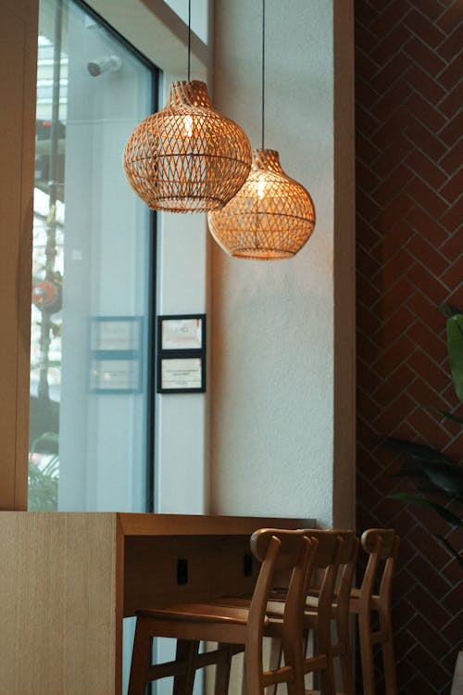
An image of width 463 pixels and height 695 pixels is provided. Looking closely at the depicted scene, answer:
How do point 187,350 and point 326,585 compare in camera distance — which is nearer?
point 326,585

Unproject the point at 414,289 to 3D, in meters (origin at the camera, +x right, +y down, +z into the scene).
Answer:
(0.91, -0.29, 4.91)

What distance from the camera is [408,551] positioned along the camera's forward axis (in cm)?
474

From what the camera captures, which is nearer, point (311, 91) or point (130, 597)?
point (130, 597)

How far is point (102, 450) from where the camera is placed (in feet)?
13.5

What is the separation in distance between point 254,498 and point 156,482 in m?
0.47

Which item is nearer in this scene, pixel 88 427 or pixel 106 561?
pixel 106 561

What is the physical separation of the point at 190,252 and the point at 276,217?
902mm

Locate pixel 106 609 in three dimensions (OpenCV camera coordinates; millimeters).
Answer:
(-318, 664, 2510)

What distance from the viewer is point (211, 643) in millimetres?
4438

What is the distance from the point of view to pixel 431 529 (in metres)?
4.73

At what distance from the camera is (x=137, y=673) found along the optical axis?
284 cm

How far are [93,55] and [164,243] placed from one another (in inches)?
37.5

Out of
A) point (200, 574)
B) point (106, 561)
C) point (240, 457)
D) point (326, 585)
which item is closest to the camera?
point (106, 561)

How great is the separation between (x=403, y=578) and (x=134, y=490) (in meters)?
1.37

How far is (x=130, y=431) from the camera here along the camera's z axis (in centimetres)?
438

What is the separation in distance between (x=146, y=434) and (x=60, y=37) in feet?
5.86

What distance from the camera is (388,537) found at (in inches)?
142

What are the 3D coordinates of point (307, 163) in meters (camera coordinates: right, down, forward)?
(0.36, -0.86, 4.63)

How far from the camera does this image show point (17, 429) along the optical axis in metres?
3.11

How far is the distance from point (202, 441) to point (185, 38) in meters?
1.85

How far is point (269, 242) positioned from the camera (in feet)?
12.9

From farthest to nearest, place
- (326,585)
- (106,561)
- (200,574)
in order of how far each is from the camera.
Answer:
(200,574), (326,585), (106,561)
